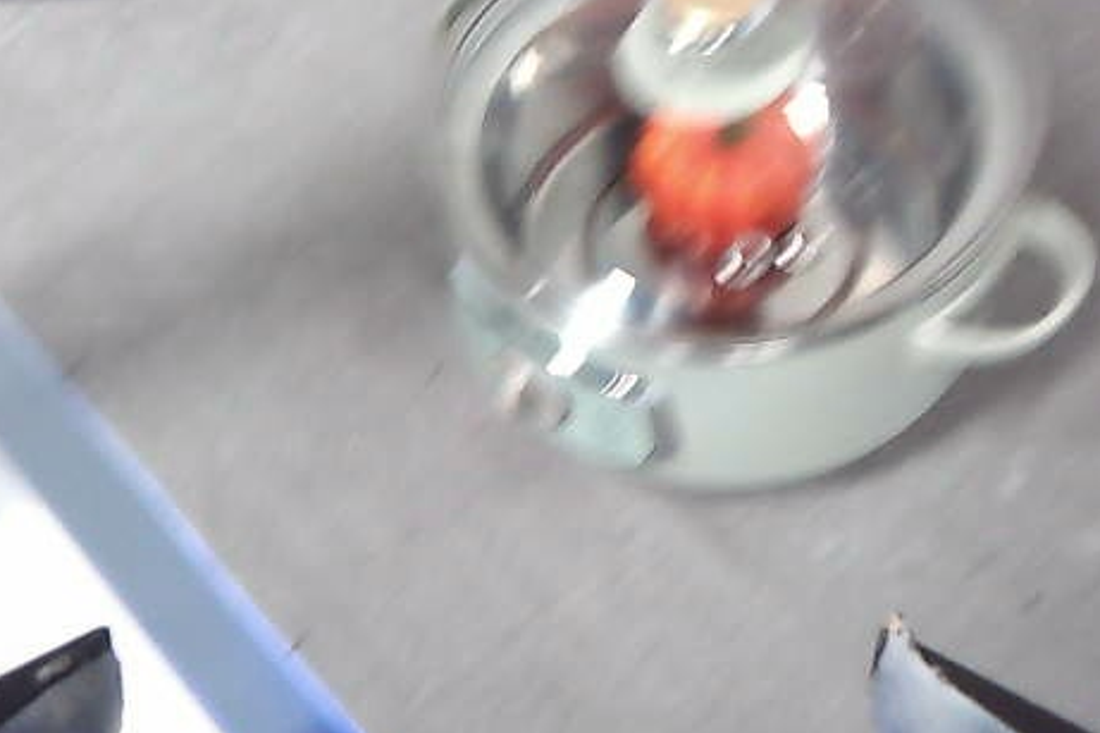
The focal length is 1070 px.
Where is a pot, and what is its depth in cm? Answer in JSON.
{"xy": [793, 416], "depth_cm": 42.5}
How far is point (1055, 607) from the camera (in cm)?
46.0
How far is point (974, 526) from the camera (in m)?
0.48
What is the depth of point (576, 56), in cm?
51.9
